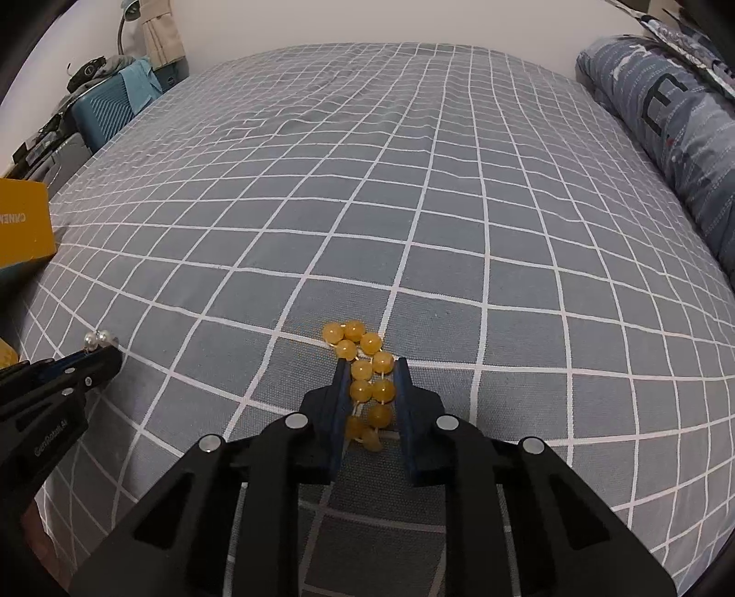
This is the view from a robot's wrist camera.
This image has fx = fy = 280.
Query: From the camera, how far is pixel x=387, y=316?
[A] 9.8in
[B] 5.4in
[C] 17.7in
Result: B
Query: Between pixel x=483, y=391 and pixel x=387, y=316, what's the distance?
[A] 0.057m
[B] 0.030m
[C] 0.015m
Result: A
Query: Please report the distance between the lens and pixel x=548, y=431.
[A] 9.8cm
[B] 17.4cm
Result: A
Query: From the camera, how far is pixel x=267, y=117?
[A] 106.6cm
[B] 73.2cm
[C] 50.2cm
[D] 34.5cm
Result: D
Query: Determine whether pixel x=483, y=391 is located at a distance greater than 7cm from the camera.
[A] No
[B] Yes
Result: B
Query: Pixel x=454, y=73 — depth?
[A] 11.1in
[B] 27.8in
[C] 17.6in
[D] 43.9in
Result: C
